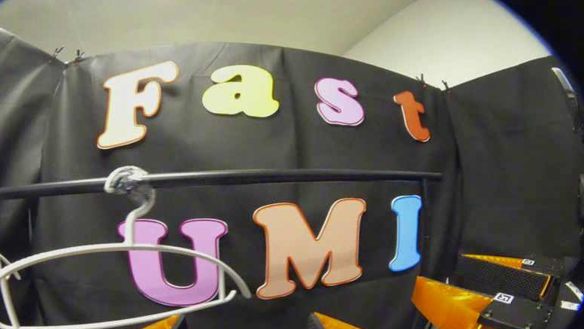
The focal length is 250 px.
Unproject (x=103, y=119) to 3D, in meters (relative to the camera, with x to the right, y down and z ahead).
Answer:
(-0.621, -0.214, 0.628)

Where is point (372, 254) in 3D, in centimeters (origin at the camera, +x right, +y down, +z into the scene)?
(26.7, 30.6, 68.4)

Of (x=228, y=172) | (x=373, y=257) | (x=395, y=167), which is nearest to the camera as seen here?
(x=228, y=172)

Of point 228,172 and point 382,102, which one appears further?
point 382,102

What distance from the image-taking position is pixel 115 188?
0.202m

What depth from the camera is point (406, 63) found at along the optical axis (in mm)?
1515

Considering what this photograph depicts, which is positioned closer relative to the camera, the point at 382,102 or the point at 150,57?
the point at 150,57

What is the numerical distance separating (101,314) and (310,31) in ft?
7.937

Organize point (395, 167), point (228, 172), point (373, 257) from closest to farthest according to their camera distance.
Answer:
point (228, 172)
point (373, 257)
point (395, 167)

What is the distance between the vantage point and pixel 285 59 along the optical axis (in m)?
0.908

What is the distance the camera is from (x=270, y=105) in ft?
2.598

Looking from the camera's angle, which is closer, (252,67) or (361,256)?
(361,256)

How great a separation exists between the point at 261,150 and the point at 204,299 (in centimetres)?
51.4

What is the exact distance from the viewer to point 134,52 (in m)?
0.785

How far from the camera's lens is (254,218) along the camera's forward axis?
1.984 ft

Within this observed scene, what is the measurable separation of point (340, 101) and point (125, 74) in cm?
82.5

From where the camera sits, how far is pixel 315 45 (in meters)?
1.961

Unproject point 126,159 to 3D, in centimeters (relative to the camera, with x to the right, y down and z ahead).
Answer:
(-49.1, -4.0, 60.5)

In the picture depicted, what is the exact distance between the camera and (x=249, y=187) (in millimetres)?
658

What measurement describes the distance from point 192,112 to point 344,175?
1.952ft

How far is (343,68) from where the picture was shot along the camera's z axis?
98.3 centimetres

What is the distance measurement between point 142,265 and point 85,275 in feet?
0.653

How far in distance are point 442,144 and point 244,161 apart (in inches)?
33.23
